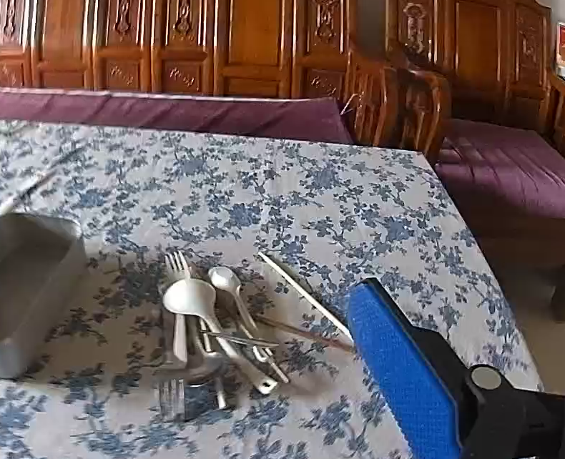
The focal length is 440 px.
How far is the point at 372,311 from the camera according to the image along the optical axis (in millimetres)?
119

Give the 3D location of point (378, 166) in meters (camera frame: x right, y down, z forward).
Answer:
(0.185, -0.112, 0.820)

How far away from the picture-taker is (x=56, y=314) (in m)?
0.418

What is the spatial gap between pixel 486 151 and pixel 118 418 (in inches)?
46.04

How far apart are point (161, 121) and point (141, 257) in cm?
76.2

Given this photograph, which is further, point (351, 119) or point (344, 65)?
point (344, 65)

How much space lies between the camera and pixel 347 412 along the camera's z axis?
38.5cm

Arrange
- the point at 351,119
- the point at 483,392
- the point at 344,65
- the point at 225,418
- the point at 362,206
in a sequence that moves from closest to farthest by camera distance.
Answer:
the point at 483,392
the point at 225,418
the point at 362,206
the point at 351,119
the point at 344,65

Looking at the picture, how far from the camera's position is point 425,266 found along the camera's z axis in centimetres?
57.9

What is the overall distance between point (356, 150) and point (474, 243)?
33.3cm

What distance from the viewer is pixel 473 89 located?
1.434 meters

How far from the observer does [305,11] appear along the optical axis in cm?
135.1

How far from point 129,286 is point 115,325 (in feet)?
0.206

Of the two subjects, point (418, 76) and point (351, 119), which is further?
point (351, 119)

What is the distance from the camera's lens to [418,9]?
135.4 centimetres

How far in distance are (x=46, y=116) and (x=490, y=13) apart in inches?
62.19

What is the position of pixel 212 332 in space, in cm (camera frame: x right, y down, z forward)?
(-6.7, 10.5, 43.5)

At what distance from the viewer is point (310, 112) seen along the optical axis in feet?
4.359

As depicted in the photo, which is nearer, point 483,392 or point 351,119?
point 483,392

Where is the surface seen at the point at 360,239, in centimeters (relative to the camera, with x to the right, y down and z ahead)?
(11.0, 1.5, 61.8)

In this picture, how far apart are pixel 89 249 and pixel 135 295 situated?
0.109 m

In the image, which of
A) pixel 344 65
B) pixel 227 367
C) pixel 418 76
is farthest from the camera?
pixel 344 65

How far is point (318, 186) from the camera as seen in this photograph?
2.404 ft
